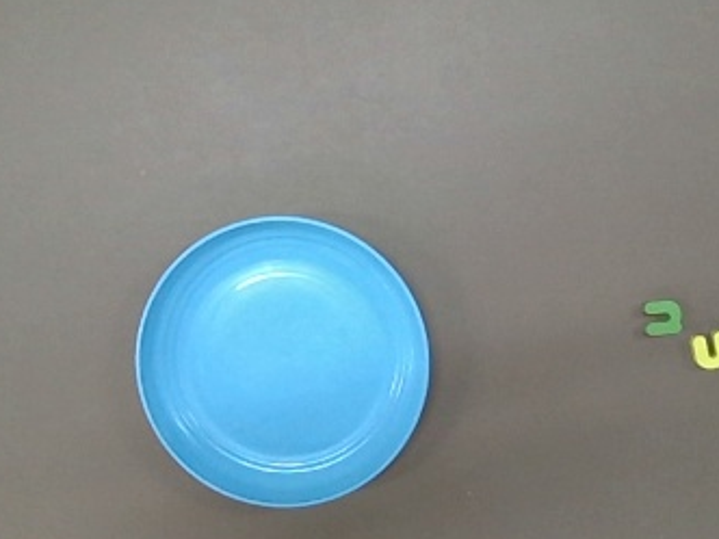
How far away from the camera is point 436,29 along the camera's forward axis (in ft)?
1.862

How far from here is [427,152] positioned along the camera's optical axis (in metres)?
0.574

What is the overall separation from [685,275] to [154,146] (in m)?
0.374

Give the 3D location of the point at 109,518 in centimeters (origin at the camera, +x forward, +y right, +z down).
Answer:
(59.3, -17.9, 17.8)

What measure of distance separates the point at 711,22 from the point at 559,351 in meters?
0.243

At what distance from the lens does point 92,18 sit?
0.567m

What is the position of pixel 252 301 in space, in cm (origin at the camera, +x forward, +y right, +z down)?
(57.8, -7.4, 2.2)

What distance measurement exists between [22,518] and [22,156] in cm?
25.9

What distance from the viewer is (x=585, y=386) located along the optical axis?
0.585m

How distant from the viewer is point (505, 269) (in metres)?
0.580

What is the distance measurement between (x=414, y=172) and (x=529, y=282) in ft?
0.357

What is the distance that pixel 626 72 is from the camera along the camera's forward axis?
57.0 cm

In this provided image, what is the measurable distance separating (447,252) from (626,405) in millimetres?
163

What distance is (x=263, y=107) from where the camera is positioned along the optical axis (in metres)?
0.572

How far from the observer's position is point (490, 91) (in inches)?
22.47

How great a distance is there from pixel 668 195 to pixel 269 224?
0.270 meters

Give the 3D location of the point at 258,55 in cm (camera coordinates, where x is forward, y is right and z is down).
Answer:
(56.9, -6.9, -14.7)

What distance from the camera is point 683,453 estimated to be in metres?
0.588
